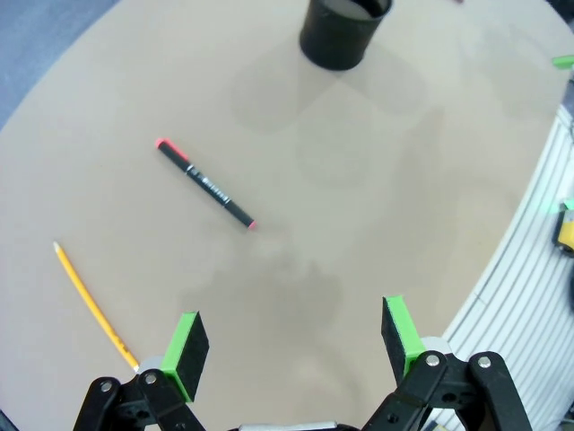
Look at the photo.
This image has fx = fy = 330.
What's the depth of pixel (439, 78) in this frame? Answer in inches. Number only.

14.4

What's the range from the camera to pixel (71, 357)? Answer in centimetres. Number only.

29.6

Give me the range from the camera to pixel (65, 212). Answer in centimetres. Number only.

31.2

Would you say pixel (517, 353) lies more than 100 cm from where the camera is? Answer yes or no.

no

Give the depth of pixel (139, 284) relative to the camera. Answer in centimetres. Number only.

31.3

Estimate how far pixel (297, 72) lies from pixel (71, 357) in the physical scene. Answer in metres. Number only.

0.425

